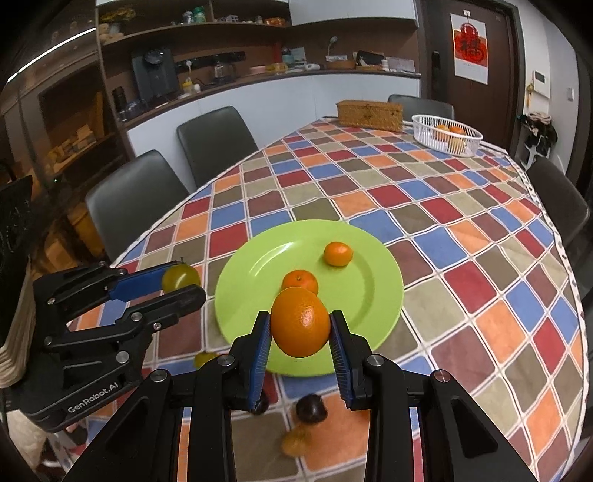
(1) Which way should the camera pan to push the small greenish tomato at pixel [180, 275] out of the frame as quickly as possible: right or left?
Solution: right
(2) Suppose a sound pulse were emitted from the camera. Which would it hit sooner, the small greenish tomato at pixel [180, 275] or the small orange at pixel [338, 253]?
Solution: the small greenish tomato
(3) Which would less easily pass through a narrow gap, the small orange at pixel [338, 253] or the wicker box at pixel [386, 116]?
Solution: the wicker box
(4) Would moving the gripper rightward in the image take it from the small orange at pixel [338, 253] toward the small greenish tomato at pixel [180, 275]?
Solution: no
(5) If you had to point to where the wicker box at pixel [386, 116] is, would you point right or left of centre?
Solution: right
